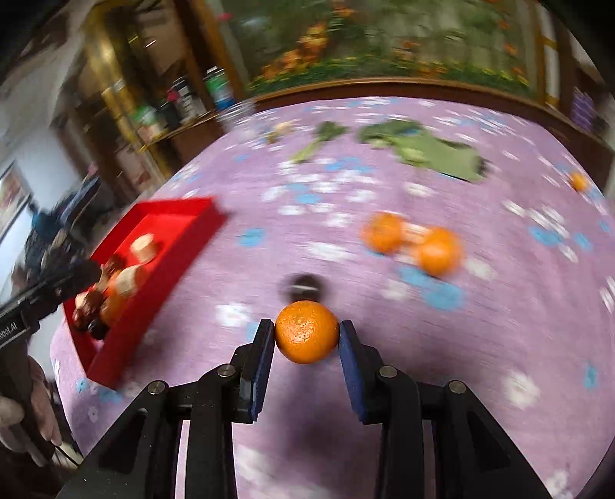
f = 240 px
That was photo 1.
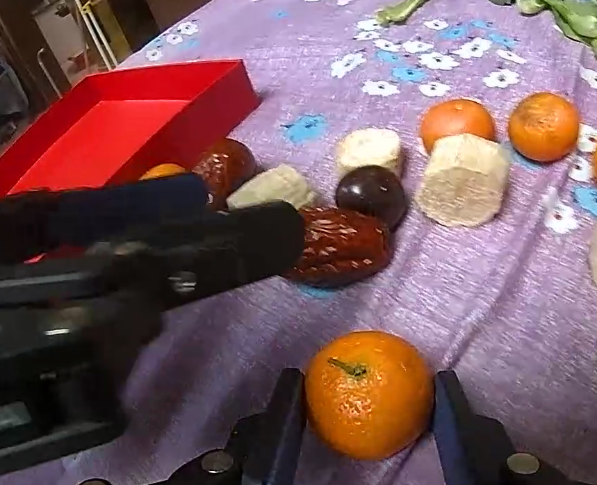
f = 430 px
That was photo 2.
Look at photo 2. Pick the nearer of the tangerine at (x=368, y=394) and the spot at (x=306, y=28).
tangerine at (x=368, y=394)
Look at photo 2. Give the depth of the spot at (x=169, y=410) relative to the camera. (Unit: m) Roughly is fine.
0.15
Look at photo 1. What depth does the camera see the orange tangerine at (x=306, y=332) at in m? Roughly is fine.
0.11
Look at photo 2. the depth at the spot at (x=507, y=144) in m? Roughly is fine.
0.18
